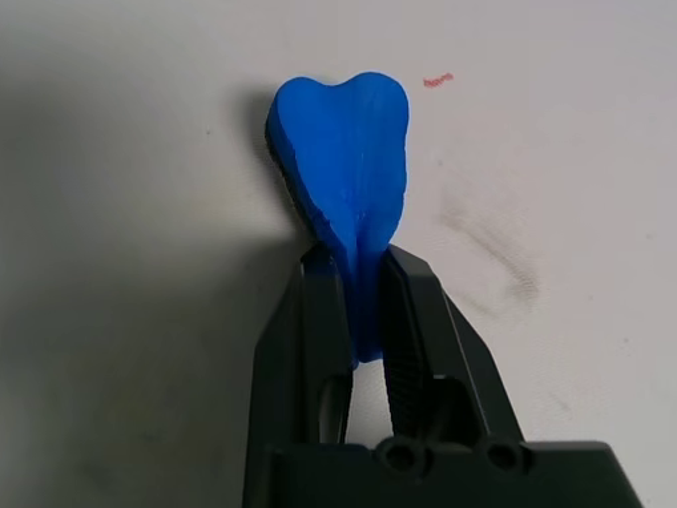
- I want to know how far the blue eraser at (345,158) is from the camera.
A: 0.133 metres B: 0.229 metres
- A
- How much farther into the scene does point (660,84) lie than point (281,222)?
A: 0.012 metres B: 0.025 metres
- B
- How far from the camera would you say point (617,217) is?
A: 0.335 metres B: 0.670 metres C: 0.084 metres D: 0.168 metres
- D
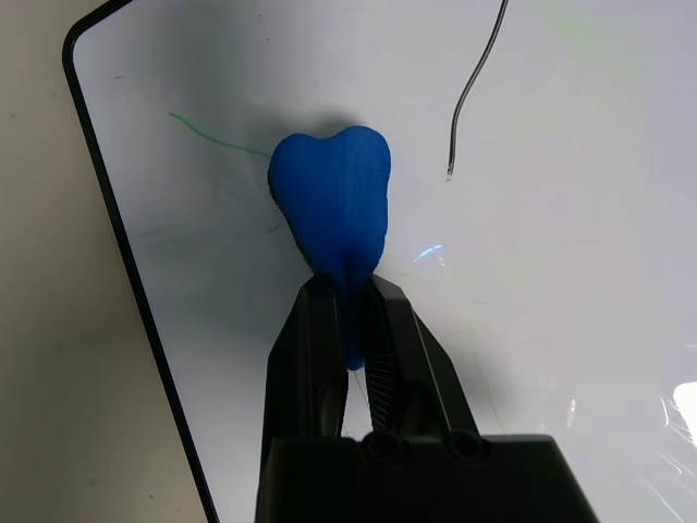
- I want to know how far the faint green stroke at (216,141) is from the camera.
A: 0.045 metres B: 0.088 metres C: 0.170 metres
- C
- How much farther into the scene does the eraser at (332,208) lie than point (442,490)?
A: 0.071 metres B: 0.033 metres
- A
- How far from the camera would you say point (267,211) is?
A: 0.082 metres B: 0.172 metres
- B
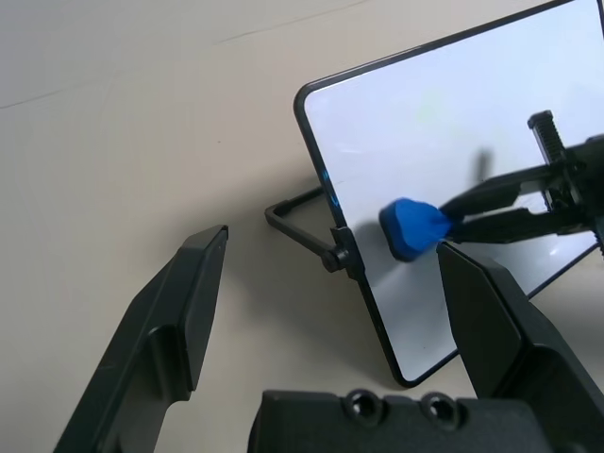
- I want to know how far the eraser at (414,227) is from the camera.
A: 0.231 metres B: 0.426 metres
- A
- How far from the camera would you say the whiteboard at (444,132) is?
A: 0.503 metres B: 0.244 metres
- B
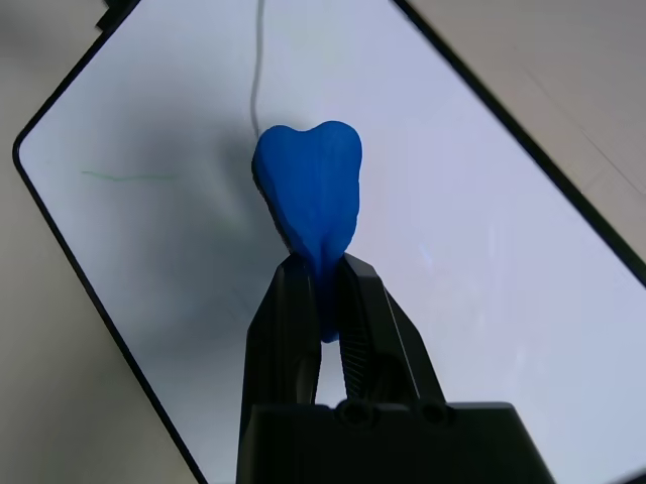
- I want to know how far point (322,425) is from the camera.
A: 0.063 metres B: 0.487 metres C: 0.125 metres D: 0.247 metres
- A
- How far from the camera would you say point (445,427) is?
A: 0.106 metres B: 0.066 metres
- B
